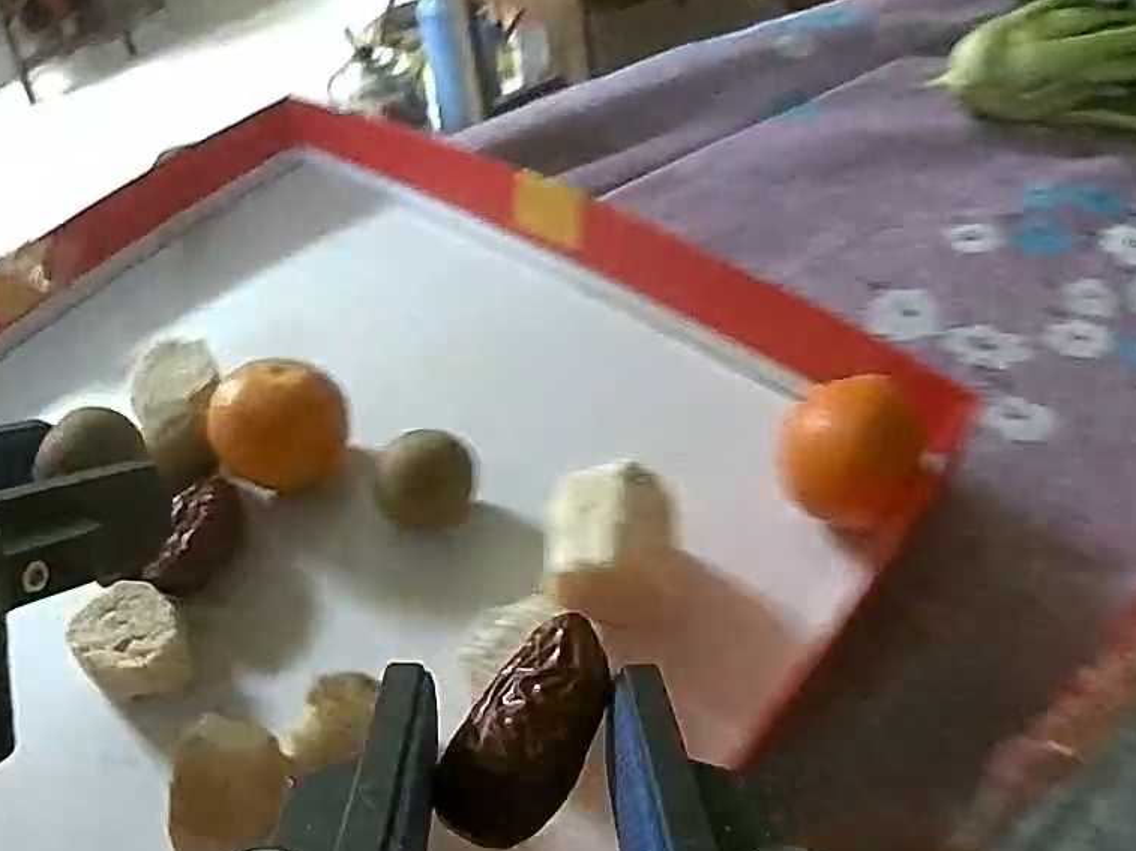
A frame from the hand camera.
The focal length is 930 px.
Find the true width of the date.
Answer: around 1.7 cm
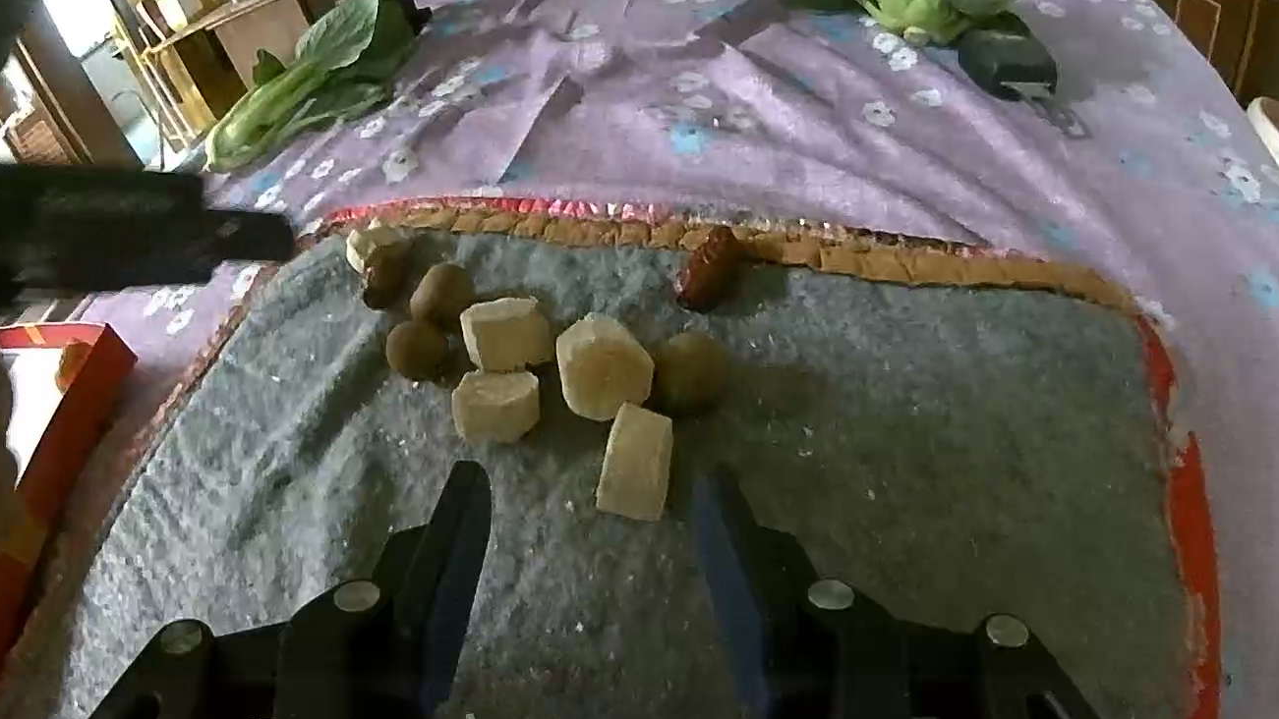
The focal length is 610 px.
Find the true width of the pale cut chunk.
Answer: around 1.7 cm
